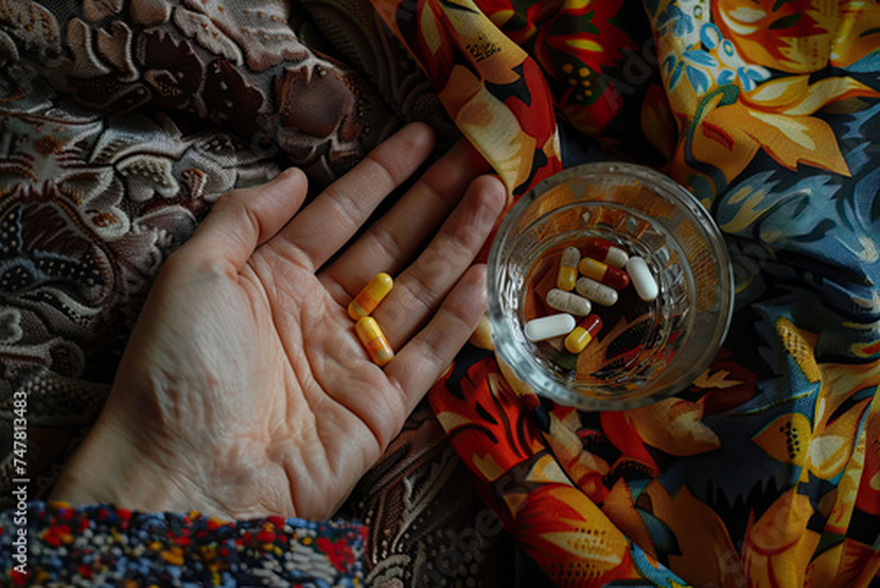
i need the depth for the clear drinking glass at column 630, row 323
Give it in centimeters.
35.7 centimeters
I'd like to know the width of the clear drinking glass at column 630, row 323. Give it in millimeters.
87 millimeters
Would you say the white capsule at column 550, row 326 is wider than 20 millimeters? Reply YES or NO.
NO
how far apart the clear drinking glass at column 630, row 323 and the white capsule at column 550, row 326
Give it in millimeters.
31 millimeters
